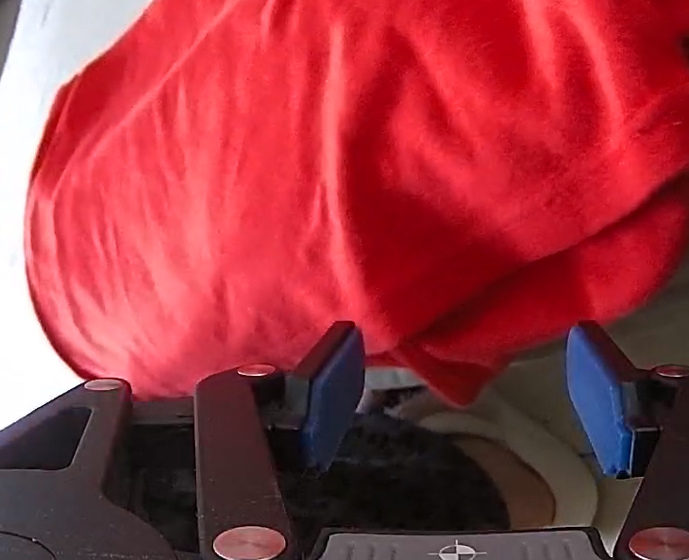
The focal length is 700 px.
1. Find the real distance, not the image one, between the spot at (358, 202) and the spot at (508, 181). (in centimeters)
It's about 5.1cm.
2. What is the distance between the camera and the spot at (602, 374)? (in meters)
0.104m from the camera.
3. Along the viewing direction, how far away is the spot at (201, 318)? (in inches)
12.0in or so.
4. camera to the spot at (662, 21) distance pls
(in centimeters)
The spot at (662, 21) sits about 14.9cm away.
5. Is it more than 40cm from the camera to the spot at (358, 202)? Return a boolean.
false
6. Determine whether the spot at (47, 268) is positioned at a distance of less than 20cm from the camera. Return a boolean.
false
